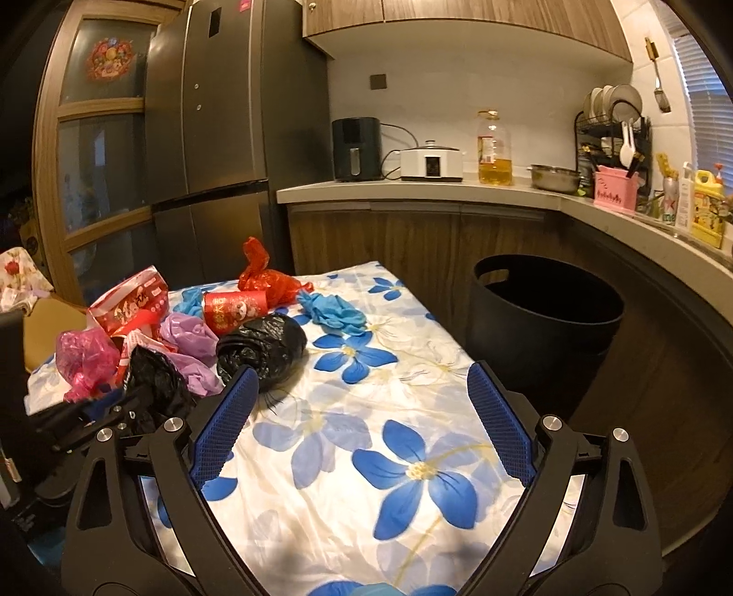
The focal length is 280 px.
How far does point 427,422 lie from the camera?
0.215 metres

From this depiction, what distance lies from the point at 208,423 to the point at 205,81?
1.153m

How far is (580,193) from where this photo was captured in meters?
0.983

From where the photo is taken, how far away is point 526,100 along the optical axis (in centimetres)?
95.8

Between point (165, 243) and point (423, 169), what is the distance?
120.3 cm

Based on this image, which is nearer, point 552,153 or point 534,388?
point 534,388

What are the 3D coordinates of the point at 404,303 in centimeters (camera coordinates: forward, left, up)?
(45.6, -6.8, -1.9)

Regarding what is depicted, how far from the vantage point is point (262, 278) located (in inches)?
15.66

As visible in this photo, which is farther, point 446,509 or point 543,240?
point 543,240

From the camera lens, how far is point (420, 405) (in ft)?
0.766

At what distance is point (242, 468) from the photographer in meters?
0.177

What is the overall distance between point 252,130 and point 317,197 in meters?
0.328

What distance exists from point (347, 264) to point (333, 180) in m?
0.618

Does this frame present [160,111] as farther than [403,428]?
Yes

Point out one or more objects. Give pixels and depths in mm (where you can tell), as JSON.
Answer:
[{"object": "counter", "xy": [458, 190], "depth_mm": 774}, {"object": "black bin", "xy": [545, 317]}]

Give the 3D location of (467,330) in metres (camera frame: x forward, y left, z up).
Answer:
(0.353, -0.140, -0.052)

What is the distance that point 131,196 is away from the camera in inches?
37.73

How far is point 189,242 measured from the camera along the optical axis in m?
1.006
